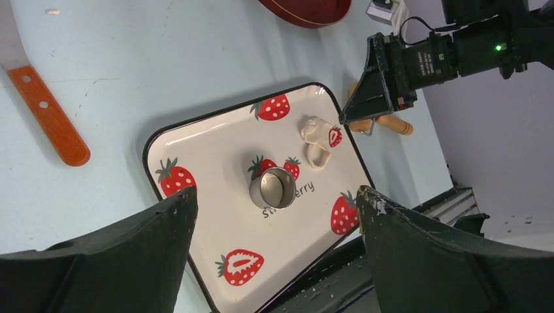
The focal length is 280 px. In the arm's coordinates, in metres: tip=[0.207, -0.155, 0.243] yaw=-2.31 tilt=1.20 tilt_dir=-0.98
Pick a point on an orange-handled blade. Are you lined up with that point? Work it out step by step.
Orange-handled blade: at (49, 117)
Going straight down, the gripper lands at: (177, 215)
Gap right in the picture ≈ -0.140 m
Gap up in the picture ≈ 0.096 m
Picture right, in the arm's axes = (cos(yaw), sin(yaw)) = (cos(-2.31), sin(-2.31)) = (-0.674, -0.739)
Picture up, in the arm's axes = (-sin(yaw), cos(yaw)) = (0.739, -0.674)
Move = gap right × picture right + gap up × picture up = -0.140 × (-0.674, -0.739) + 0.096 × (0.739, -0.674) = (0.165, 0.039) m
Goal = tip + move = (0.207, -0.155) + (0.165, 0.039) = (0.372, -0.116) m
Length of the move = √(0.165² + 0.039²) = 0.170 m
Lined up (within 0.02 m)? 0.170 ≥ 0.02, so no
